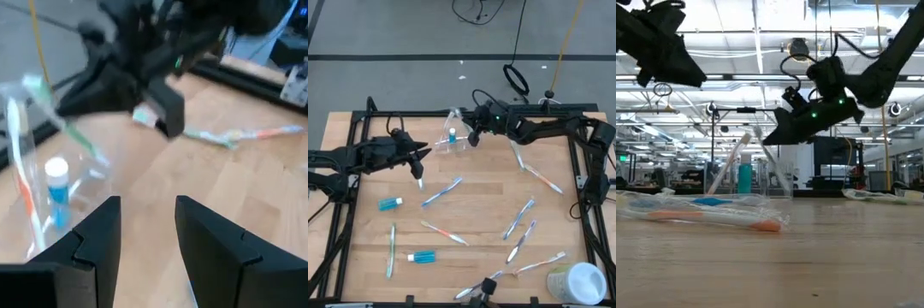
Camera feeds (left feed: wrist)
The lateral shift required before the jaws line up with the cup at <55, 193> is 78 mm to the left.
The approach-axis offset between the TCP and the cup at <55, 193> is 155 mm.
